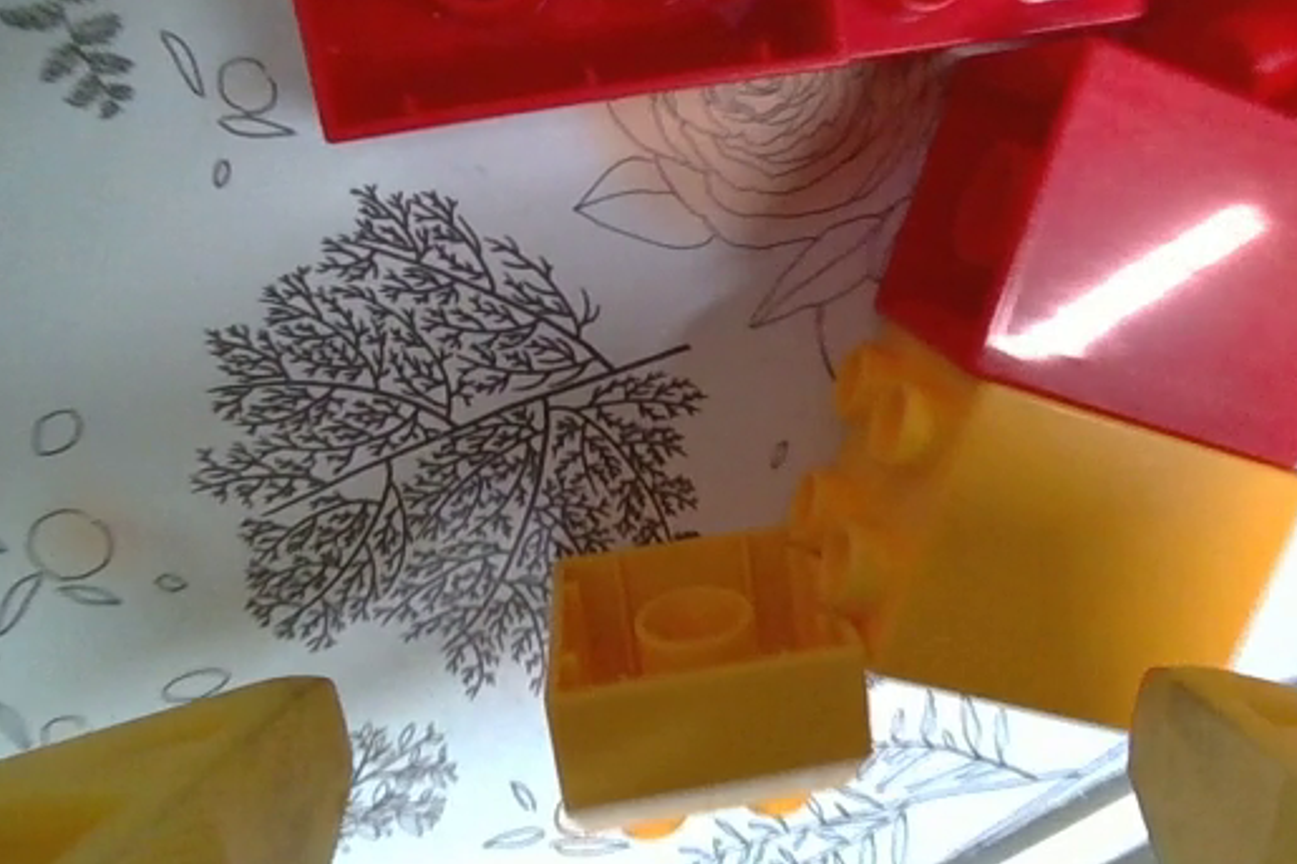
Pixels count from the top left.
[INFO] the small yellow brick near column 703, row 671 est. width (centimeters): 3
[INFO] camera depth of the larger yellow brick near column 1094, row 570 (centimeters): 10
[INFO] the small yellow brick near column 703, row 671 range from camera (centimeters): 9
